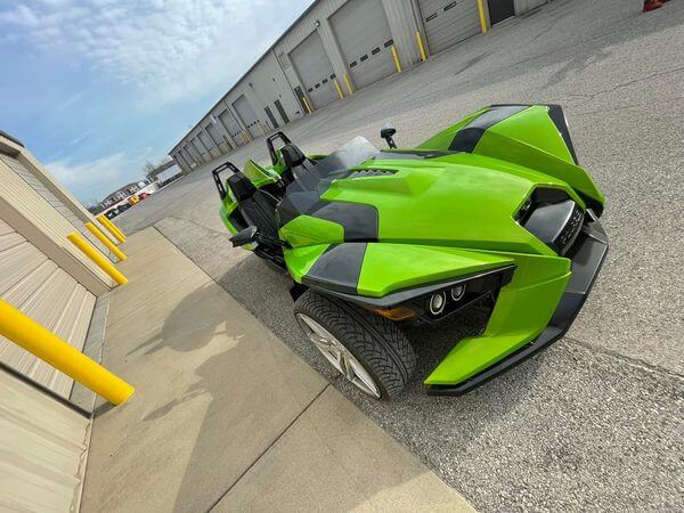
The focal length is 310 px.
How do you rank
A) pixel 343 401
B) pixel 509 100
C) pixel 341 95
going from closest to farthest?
pixel 343 401
pixel 509 100
pixel 341 95

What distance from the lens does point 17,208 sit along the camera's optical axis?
5176 mm

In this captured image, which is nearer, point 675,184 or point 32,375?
point 675,184

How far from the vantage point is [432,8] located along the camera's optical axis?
13.7 m

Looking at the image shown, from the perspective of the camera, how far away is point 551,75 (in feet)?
17.4

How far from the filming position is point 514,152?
6.61 feet

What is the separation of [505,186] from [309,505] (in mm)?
1931

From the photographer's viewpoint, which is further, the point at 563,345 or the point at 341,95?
the point at 341,95

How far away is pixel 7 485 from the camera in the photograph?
1.82m

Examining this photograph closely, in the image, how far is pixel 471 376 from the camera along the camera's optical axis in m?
1.33

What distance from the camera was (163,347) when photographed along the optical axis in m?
3.49

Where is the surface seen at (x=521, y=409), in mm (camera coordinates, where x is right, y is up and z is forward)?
(889, -759, 1535)

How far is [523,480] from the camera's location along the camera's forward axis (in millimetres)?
1323

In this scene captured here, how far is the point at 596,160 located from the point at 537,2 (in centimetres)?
1308

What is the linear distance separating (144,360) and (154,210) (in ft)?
54.2

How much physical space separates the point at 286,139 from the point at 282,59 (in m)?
23.9

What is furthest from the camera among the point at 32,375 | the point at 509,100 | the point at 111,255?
the point at 111,255

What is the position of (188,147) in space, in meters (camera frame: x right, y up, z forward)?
(-26.96, 19.14, 54.53)

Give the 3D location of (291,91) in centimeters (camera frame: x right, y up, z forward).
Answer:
(-397, 1289, 2427)

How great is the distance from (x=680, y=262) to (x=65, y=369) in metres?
4.40

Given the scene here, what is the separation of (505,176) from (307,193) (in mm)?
1366

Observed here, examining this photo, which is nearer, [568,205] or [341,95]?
[568,205]

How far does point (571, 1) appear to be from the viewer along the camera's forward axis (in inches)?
410
